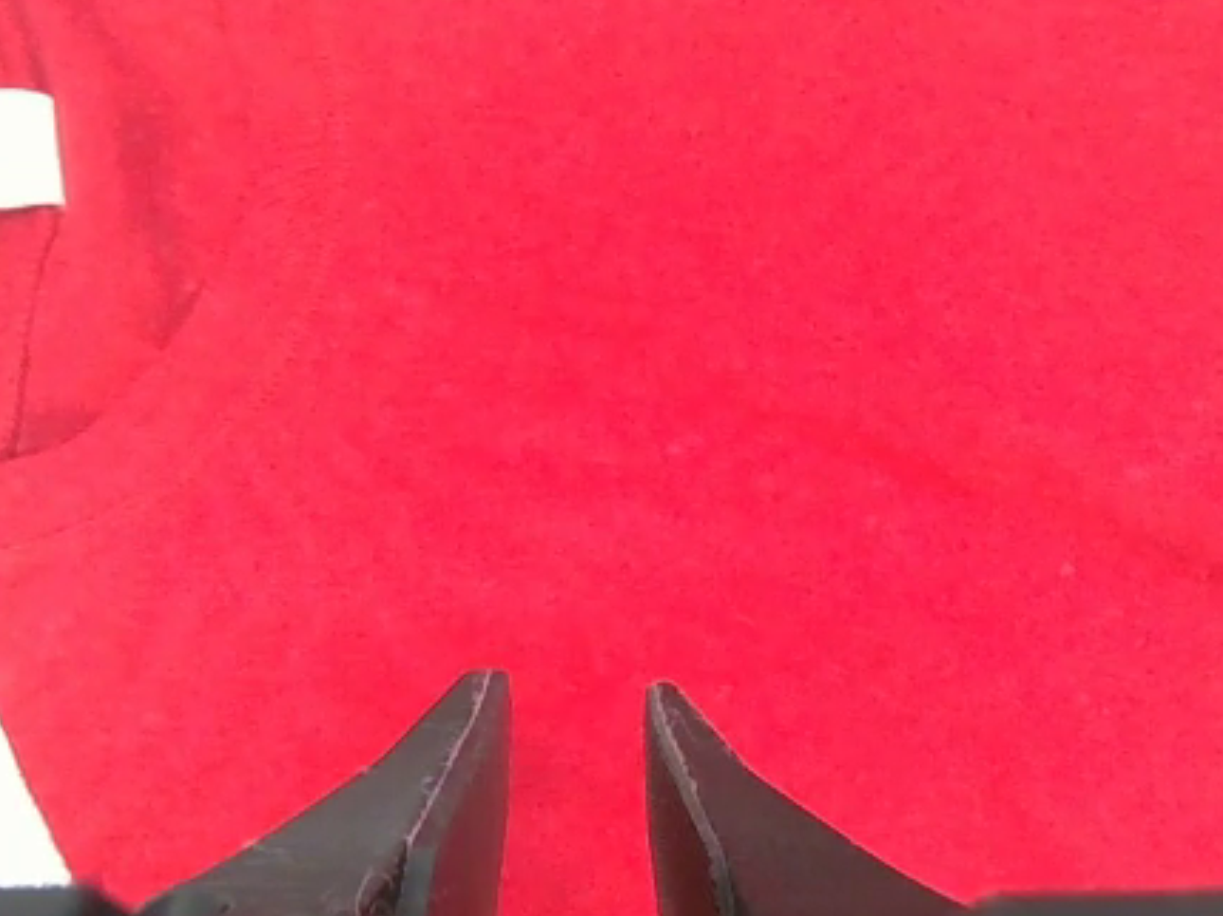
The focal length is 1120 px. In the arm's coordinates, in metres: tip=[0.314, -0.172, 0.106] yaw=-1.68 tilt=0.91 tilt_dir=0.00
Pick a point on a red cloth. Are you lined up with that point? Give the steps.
Red cloth: at (925, 320)
Spot straight below the gripper: (627, 665)
Error right in the image ≈ 0.061 m
Error up in the image ≈ 0.071 m
Image right, in the arm's axes = (cos(yaw), sin(yaw)) = (cos(-1.68), sin(-1.68)) = (-0.109, -0.994)
Image up, in the arm's axes = (-sin(yaw), cos(yaw)) = (0.994, -0.109)
Move = error right * image right + error up * image up = 0.061 * (-0.109, -0.994) + 0.071 * (0.994, -0.109) = (0.064, -0.068) m
Target = tip + move = (0.314, -0.172) + (0.064, -0.068) = (0.378, -0.240) m
Length of the move = sqrt(0.064^2 + (-0.068)^2) = 0.093 m
Lined up (within 0.02 m)? 0.093 >= 0.02, so no
